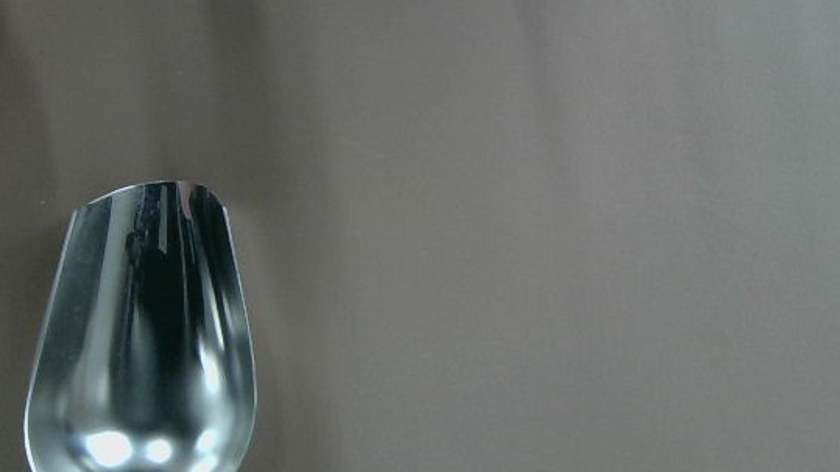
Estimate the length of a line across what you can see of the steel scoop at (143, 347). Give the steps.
Physical size ~ 9.0 cm
Edge pixels: (39, 347), (250, 347)
Size in pixels = 250 - 39 = 211 px
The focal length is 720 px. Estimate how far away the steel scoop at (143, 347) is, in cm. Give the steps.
Depth = focal length * physical size / size in pixels = 720 * 9.0 / 211 = 30.7 cm
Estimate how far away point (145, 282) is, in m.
0.326
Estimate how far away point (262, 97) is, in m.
0.352
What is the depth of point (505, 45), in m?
0.358
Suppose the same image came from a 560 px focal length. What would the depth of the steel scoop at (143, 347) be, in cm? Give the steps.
Depth = focal length * physical size / size in pixels = 560 * 9.0 / 211 = 23.9 cm
